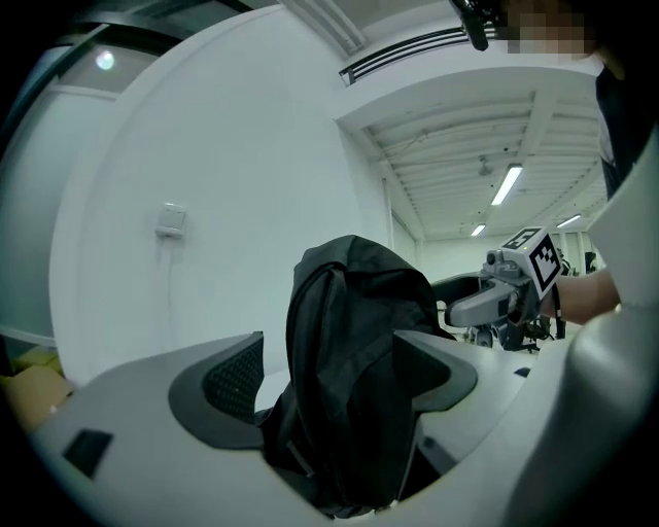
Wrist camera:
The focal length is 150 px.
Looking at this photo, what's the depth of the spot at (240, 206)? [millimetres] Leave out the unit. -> 492
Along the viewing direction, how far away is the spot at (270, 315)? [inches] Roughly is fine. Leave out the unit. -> 22
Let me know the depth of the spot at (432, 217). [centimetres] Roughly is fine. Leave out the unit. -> 366
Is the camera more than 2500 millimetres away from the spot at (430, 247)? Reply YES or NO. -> YES
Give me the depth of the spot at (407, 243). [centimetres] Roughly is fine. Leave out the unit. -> 375
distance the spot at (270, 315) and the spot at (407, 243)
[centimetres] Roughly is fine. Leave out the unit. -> 393
